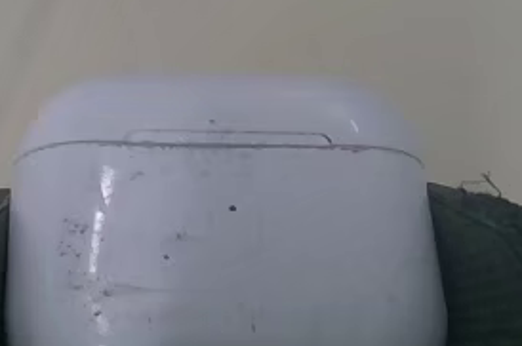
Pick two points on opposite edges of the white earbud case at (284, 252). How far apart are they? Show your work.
Physical size: about 4.8 cm
Endpoints: (10, 252), (435, 252)
Size in the image = 435 - 10 = 425 px
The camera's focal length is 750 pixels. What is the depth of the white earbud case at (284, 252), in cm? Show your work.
Depth = focal length * physical size / size in the image = 750 * 4.8 / 425 = 8.5 cm
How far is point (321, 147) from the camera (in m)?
0.09
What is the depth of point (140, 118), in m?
0.09
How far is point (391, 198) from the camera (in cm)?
8.4
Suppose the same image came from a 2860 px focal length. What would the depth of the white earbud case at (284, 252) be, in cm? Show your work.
Depth = focal length * physical size / size in the image = 2860 * 4.8 / 425 = 32.3 cm
